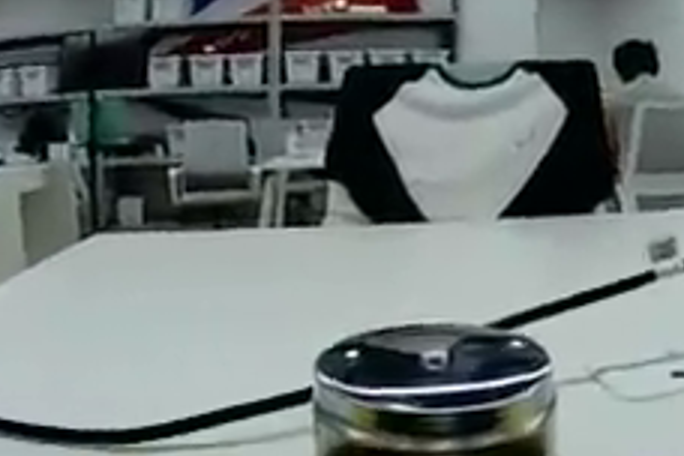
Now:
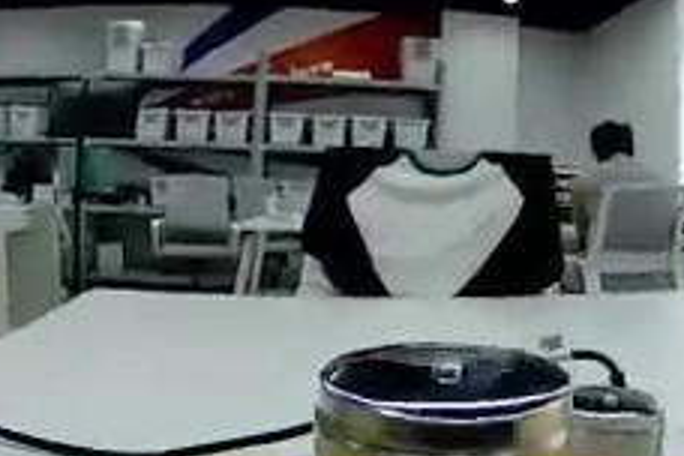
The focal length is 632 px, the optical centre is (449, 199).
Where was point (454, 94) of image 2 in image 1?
[472, 23]
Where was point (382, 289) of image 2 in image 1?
[417, 214]
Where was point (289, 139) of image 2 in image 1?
[306, 78]
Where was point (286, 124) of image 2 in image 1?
[302, 63]
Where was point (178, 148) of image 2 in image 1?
[193, 95]
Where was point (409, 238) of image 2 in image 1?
[443, 158]
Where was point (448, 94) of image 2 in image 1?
[466, 24]
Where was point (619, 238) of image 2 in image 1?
[652, 160]
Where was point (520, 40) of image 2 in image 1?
out of view
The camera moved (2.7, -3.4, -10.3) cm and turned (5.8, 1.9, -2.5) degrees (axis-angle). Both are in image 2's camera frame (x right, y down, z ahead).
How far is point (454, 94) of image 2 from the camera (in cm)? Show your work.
Match in image 1: (472, 23)
Lens distortion: small
With the camera's turn undone = (472, 23) rotated by (-5.8, -1.9, 2.5) degrees = (457, 91)
Shift in x = 457 − 454 = 3 px, too small to triangulate
Depth ≈ 509.8 cm
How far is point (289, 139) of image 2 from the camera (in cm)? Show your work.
Match in image 1: (306, 78)
Lens distortion: small
With the camera's turn undone = (306, 78) rotated by (-5.8, -1.9, 2.5) degrees = (290, 136)
Shift in y = 136 − 139 = -3 px, too small to triangulate
Depth ≈ 477.0 cm
